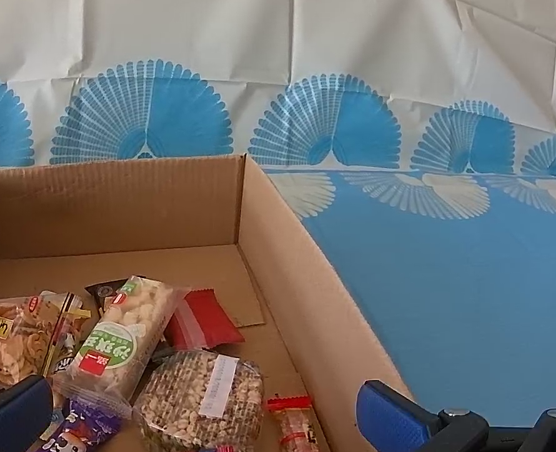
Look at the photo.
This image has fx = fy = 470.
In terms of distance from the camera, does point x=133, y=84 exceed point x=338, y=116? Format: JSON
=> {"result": false}
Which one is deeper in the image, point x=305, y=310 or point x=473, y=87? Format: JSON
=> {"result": "point x=473, y=87"}
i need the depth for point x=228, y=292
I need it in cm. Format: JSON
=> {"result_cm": 42.4}
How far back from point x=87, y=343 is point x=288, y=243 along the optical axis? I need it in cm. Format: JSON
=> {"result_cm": 6.8}
